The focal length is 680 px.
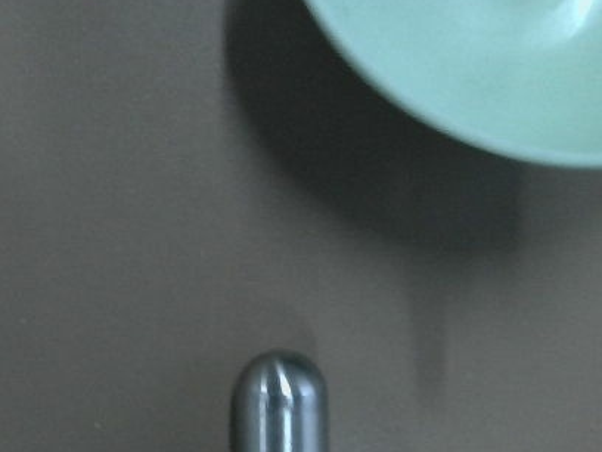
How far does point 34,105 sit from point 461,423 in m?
0.153

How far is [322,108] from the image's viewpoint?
0.642ft

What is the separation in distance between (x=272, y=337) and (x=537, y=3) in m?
0.119

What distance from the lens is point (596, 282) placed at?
206mm

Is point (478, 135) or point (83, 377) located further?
point (83, 377)

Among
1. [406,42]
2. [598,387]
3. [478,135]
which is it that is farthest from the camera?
[598,387]

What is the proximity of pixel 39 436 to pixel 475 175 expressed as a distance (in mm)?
146

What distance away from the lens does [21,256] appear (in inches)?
7.44

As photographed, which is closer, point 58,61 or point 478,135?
point 478,135

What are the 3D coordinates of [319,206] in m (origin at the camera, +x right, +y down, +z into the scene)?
(0.005, -0.006, 0.197)

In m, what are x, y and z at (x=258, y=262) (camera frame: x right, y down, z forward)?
(-0.012, 0.010, 0.196)

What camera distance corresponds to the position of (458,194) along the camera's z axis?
201 millimetres

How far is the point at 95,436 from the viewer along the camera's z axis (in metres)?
0.193

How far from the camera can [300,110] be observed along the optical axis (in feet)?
0.640

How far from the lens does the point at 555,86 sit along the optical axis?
18.0 centimetres

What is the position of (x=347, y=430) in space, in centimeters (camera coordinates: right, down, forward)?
(1.3, 5.9, 20.0)

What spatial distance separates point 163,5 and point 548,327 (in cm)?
14.4

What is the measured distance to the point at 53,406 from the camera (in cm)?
19.2

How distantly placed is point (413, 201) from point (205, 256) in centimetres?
6.2

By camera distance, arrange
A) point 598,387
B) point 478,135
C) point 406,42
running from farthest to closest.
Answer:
point 598,387 > point 406,42 > point 478,135

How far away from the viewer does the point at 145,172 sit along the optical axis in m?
0.191

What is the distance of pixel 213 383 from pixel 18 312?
0.194ft

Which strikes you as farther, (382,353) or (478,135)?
(382,353)
